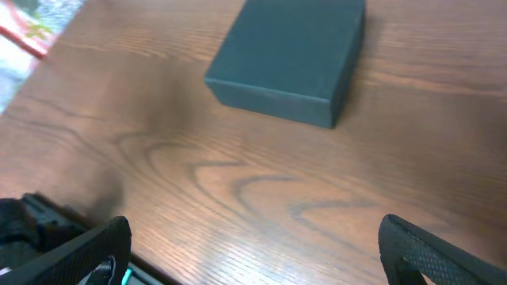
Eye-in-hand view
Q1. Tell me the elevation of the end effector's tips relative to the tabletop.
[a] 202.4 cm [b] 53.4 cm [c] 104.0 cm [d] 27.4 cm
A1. [d]

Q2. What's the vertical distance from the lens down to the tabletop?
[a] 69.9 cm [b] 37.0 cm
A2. [b]

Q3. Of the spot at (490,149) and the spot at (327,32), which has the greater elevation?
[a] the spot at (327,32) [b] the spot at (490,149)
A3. [a]

